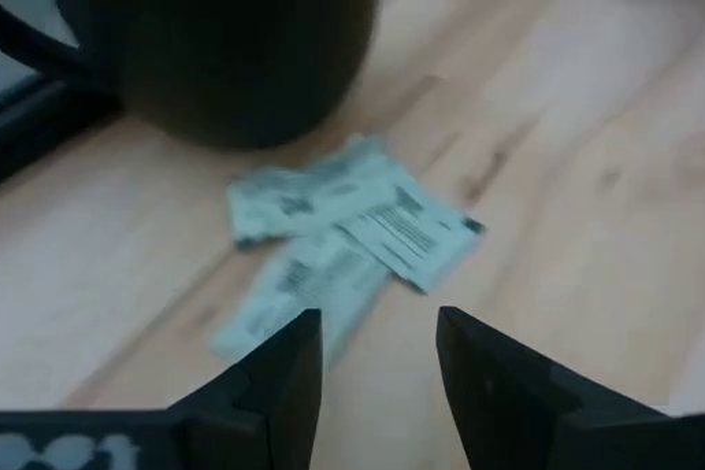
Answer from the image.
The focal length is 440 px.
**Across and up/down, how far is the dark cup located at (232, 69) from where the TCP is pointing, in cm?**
Left: 4.1 cm, then up: 6.1 cm.

